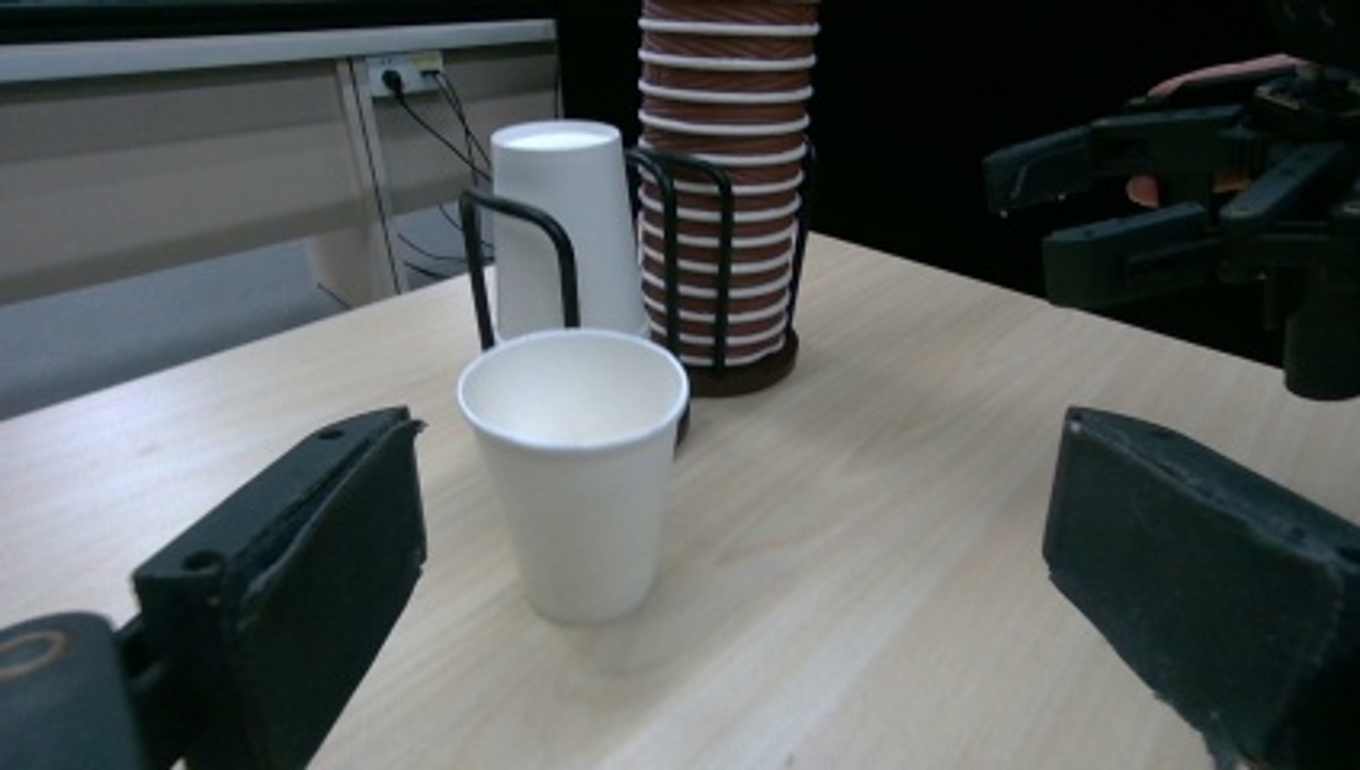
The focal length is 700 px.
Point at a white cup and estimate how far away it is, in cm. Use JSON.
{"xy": [572, 393], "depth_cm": 26.6}
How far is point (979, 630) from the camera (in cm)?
25.8
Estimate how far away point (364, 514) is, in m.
0.08
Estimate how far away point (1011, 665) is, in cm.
24.5
